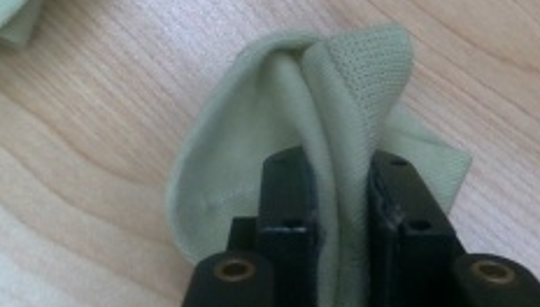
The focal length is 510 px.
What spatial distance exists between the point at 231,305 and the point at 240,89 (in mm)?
47

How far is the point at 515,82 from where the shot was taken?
13.4 centimetres

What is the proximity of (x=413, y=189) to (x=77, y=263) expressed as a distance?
7.2cm

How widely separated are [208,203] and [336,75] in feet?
0.113

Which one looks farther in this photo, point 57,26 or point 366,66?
point 57,26

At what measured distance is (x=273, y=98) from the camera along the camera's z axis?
0.100m

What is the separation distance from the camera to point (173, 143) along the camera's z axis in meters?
0.112

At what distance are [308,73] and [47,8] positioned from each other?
0.217ft

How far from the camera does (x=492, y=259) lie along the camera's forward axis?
0.072 m

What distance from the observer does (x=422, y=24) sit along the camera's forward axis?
0.133 m

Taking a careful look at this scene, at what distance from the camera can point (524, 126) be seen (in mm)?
131

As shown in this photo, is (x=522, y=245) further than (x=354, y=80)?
Yes

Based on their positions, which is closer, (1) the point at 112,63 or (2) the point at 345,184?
(2) the point at 345,184

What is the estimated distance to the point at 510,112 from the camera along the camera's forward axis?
132mm

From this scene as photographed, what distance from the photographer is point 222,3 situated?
0.415 feet

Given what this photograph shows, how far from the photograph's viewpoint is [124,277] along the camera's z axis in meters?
0.110

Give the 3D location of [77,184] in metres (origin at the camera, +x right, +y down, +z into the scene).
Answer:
(-0.042, 0.007, 0.113)

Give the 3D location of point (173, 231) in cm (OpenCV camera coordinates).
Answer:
(-2.1, 1.7, 11.0)

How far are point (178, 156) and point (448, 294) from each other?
6.0 cm

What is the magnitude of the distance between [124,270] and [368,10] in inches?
3.46

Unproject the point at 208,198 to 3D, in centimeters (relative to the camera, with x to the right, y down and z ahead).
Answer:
(-1.2, 0.9, 9.8)
